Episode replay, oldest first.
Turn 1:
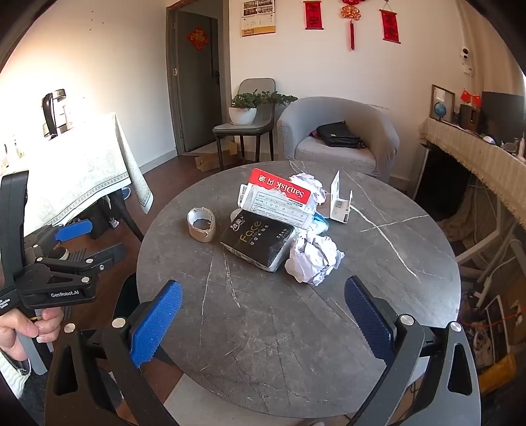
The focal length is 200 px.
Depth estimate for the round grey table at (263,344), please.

It's about 0.145 m away.

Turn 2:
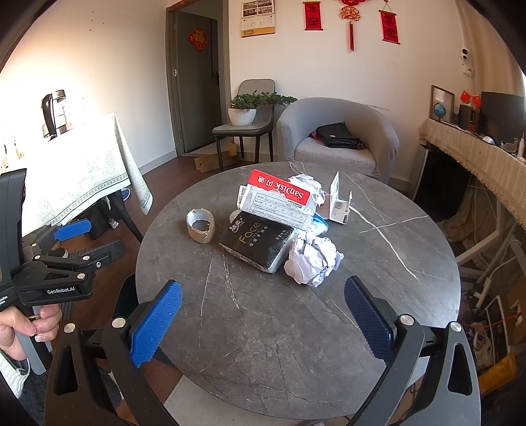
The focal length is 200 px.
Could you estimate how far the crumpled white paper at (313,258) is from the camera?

Roughly 0.182 m.

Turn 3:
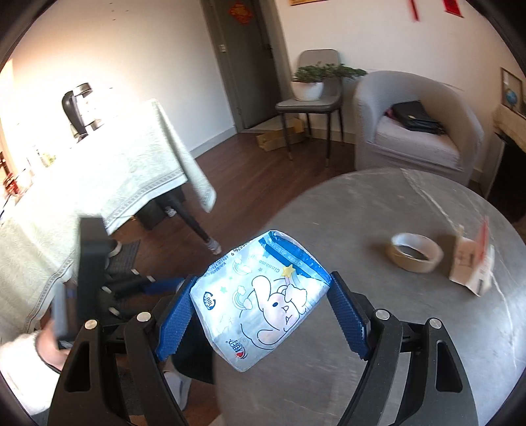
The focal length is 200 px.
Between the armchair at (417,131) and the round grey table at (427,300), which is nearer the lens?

It's the round grey table.

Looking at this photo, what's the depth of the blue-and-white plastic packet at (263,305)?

The blue-and-white plastic packet at (263,305) sits about 0.098 m away.

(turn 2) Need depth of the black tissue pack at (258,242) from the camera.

The camera is 0.208 m from the black tissue pack at (258,242).

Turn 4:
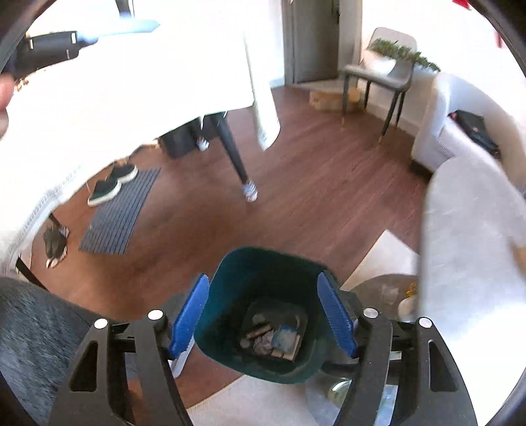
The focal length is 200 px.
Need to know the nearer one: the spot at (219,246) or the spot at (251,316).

The spot at (251,316), it seems.

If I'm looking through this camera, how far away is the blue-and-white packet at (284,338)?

About 0.446 m.

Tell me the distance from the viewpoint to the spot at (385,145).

The camera is 1.060 m from the spot at (385,145).

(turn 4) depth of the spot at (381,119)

Roughly 1.301 m.

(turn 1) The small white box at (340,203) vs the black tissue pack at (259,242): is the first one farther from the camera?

Yes.

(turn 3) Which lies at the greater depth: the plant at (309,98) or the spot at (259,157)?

The spot at (259,157) lies farther out.

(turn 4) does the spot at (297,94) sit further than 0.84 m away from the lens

Yes.

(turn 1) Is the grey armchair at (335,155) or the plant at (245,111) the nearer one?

That would be the grey armchair.

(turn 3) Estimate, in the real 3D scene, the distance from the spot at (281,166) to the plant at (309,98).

That's roughly 0.538 m.

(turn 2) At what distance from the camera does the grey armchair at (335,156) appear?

It's roughly 1.024 m from the lens.

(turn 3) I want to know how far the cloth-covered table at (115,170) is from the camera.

0.436 m from the camera.

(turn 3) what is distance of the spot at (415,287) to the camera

Estimated at 0.150 m.

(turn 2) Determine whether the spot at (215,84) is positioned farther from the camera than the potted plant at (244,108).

Yes.

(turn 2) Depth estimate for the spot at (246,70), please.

Roughly 1.427 m from the viewpoint.

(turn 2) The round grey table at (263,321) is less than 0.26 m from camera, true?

Yes.

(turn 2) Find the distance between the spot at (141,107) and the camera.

Approximately 1.608 m.

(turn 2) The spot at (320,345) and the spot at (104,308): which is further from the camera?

Farther: the spot at (104,308)

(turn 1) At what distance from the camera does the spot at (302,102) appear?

It's roughly 1.216 m from the lens.

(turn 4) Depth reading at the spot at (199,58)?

0.311 m or so.

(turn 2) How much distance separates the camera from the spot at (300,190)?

Approximately 0.236 m.

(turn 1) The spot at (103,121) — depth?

That's 0.466 m.

